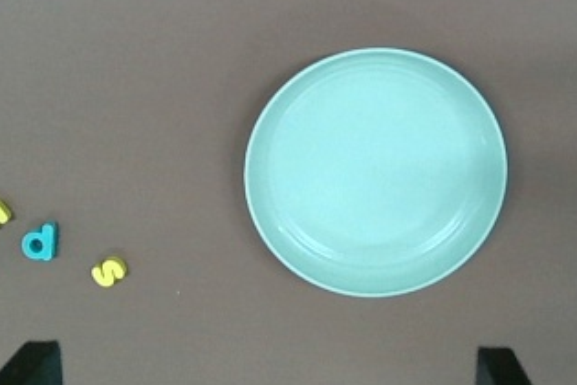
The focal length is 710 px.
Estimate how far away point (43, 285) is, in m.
0.582
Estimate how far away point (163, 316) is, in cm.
59.1
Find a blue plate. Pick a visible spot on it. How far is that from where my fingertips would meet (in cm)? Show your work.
Where the fingertips would meet: at (276, 362), depth: about 16.4 cm
Blue plate: at (378, 151), depth: about 55.5 cm
Ahead = object depth - fingertip depth = 55.5 - 16.4 = 39.1 cm
Right of the fingertips: about 5.4 cm
Down from the fingertips: about -2.3 cm
Distance = sqrt(ahead^2 + right^2 + down^2) = sqrt(39.1^2 + 5.4^2 + (-2.3)^2) = 39.5 cm
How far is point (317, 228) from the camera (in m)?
0.569
